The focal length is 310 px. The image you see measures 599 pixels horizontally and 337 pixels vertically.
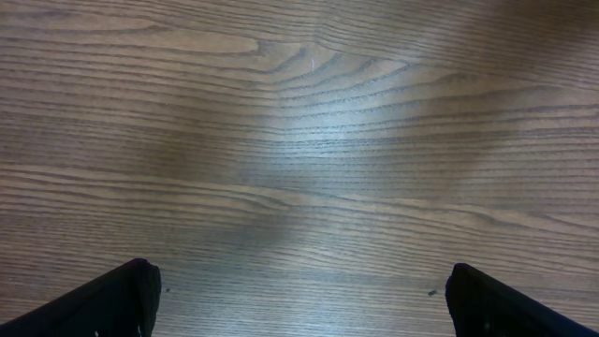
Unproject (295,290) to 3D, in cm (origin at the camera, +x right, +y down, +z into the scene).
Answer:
(-0.5, 10.9, 27.3)

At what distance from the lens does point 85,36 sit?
23.9cm

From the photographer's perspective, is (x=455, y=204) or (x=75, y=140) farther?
(x=455, y=204)

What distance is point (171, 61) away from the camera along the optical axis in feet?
0.81

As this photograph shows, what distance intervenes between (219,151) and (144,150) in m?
0.06

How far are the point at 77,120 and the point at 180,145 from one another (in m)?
0.08

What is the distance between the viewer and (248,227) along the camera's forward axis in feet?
0.87

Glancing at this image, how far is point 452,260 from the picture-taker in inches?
11.28

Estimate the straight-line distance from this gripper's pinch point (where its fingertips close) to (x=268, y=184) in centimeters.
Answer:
17.1

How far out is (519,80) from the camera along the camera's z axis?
0.28 metres

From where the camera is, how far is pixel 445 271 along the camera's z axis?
0.29 m

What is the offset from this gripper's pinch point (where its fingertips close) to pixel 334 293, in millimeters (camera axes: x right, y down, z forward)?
(32, 80, 182)

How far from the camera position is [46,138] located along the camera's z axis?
24.2 centimetres

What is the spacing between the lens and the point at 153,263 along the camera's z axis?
0.848 ft

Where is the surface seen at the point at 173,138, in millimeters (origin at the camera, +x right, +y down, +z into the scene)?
(-106, -26, 252)

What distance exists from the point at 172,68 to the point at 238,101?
5.9 centimetres

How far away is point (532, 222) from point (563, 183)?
0.160 feet

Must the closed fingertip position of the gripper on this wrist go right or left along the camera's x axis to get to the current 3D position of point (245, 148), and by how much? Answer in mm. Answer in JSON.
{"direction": "left", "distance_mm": 46}

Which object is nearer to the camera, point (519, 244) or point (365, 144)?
point (365, 144)

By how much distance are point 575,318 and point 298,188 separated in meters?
0.31

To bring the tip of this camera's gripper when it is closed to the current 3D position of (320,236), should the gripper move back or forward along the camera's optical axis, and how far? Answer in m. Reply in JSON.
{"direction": "forward", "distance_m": 0.176}

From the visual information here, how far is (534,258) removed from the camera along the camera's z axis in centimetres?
29.5

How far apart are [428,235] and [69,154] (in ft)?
1.04

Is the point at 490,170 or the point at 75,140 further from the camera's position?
the point at 490,170

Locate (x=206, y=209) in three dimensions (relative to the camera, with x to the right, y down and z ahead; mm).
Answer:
(-81, 34, 259)
